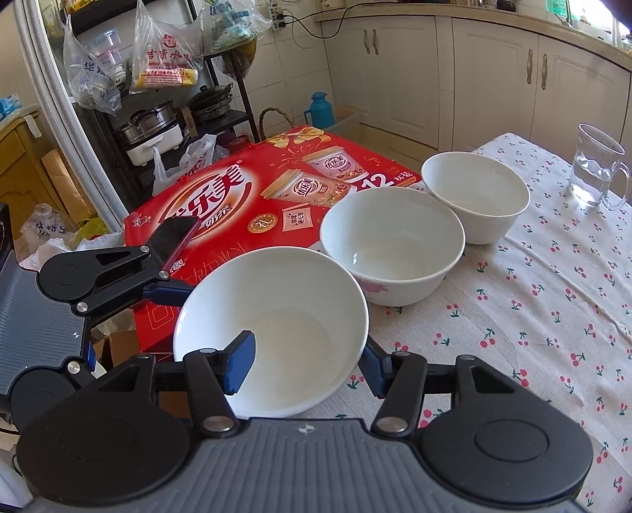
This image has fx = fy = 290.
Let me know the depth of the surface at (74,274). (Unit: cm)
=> Roughly 13.9cm
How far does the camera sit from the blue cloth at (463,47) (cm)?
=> I'd need a view that shows the blue cloth, and this one doesn't.
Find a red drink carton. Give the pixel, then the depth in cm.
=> (252,201), 41.8cm
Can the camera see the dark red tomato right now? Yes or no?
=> No
